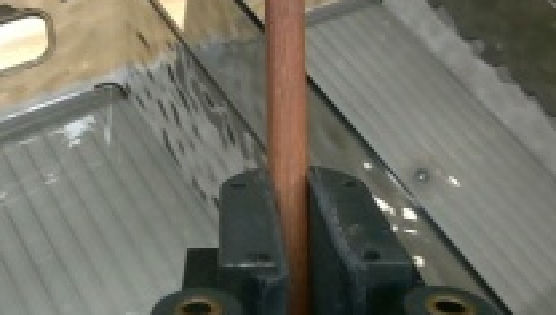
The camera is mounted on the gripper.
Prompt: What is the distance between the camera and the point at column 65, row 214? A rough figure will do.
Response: 10 inches

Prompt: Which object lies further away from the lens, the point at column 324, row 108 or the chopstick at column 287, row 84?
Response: the point at column 324, row 108

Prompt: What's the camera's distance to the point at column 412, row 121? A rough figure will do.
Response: 13 inches

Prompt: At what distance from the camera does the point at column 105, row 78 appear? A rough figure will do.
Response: 12 inches

